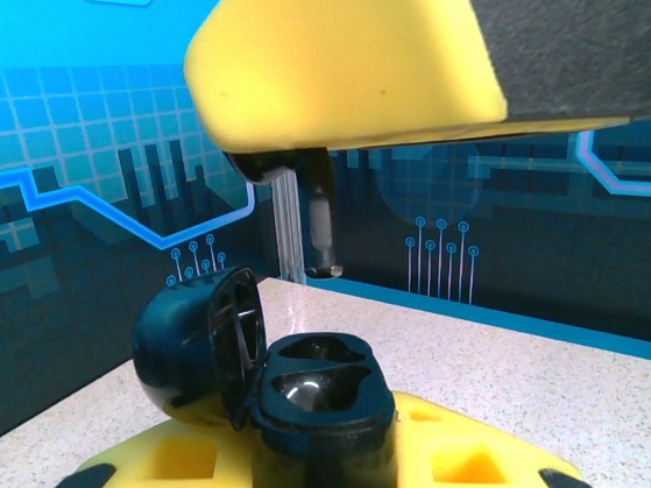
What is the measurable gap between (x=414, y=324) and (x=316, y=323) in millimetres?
154

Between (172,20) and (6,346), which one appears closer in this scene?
(6,346)

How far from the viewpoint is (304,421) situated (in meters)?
0.06

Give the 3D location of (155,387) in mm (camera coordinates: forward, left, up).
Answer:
(65, 25, -21)

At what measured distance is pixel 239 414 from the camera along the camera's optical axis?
66 mm

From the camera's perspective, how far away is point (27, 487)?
447 mm

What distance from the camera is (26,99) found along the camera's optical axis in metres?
0.51

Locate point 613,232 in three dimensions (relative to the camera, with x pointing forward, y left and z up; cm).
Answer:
(62.0, -39.3, 1.6)

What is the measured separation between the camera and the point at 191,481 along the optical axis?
6.1 cm

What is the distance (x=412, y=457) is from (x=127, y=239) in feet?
2.11

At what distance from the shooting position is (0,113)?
1.605 ft

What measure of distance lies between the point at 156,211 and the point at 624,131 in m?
0.65

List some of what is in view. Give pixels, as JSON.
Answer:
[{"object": "black charging case", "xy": [325, 405]}]

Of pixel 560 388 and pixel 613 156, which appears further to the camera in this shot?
pixel 613 156

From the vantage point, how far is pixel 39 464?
1.558 ft

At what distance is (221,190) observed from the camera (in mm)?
776

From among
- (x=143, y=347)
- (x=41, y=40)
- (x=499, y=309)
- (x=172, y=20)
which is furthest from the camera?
(x=499, y=309)

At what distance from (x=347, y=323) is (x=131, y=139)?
41.9 cm
